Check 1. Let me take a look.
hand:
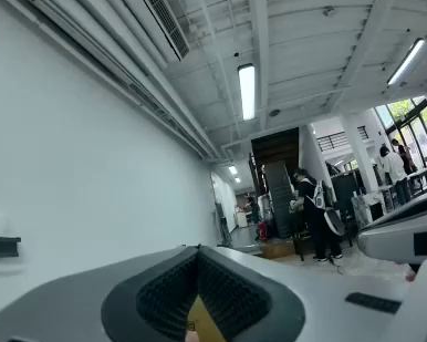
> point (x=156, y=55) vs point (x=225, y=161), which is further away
point (x=225, y=161)
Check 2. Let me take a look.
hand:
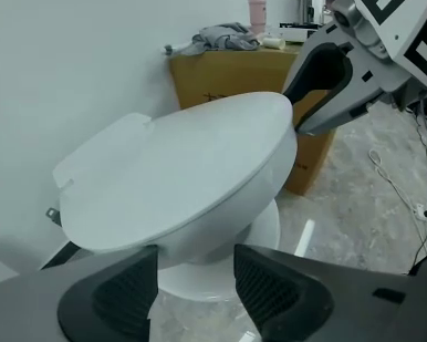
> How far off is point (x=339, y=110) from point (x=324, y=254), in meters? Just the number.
0.75
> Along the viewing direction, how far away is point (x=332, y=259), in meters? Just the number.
0.61
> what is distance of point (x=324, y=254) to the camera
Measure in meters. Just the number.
0.63
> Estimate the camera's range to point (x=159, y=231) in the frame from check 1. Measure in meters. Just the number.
1.72
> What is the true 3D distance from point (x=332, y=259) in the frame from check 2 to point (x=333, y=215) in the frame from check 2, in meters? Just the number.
0.22
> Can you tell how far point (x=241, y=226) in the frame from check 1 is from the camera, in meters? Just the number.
4.91
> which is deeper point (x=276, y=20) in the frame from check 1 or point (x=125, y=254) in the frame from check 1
point (x=276, y=20) in the frame from check 1
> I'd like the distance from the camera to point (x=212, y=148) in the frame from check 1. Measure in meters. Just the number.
3.63
